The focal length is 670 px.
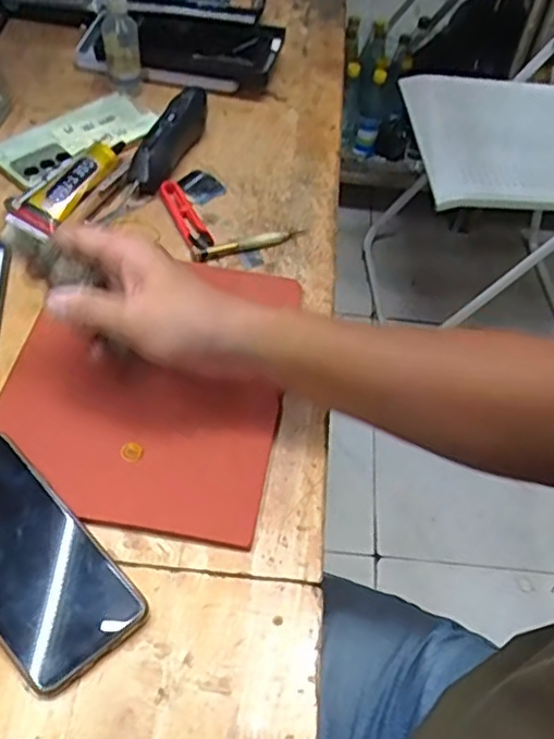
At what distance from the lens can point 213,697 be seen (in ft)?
1.215

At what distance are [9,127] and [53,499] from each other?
1.344ft

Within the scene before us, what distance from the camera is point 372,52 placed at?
1.478 metres

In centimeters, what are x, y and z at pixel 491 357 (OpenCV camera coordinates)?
(13.2, -0.6, 41.9)

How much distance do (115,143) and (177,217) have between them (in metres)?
0.104

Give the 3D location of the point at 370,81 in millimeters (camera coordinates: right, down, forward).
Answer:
(186, -567, 1425)

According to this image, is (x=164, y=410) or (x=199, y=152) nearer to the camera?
(x=164, y=410)

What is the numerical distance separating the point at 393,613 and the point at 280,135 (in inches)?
18.68

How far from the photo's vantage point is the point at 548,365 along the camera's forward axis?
40.9 cm

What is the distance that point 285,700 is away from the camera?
0.372 m

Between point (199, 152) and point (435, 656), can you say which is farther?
point (199, 152)

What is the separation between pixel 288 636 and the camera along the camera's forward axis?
395 mm

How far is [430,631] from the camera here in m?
0.579

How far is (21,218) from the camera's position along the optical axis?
582 millimetres

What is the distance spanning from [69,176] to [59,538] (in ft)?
1.117

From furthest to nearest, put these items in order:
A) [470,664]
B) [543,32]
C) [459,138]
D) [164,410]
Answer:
[543,32] → [459,138] → [470,664] → [164,410]

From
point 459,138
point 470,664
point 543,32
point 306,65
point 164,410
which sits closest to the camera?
point 164,410

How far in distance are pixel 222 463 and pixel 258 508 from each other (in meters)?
0.042

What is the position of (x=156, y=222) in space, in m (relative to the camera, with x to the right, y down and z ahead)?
(-0.107, -0.127, 0.614)

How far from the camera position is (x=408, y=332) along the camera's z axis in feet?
1.420

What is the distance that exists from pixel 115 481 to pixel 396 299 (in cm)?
113.0

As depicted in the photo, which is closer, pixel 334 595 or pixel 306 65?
pixel 334 595

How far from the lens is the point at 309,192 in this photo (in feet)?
2.135
